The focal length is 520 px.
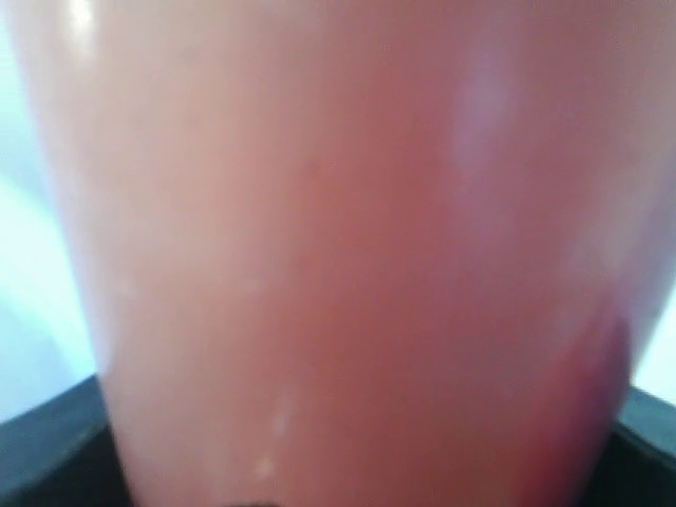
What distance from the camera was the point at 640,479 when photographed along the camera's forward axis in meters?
0.07

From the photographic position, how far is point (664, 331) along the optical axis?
226 millimetres

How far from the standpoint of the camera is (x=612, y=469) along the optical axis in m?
0.08
